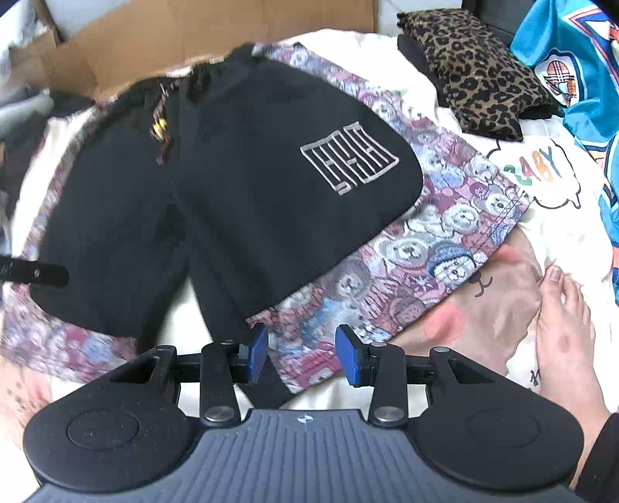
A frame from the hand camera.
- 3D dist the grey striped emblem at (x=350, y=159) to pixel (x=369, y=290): 15.6 centimetres
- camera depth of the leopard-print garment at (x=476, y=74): 31.9 centimetres
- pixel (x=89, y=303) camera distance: 25.1 centimetres
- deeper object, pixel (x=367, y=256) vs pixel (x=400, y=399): Pixel (x=367, y=256)
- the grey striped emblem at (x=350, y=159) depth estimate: 30.8 centimetres
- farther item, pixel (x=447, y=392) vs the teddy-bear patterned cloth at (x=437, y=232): The teddy-bear patterned cloth at (x=437, y=232)
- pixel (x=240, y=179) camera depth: 30.2 centimetres
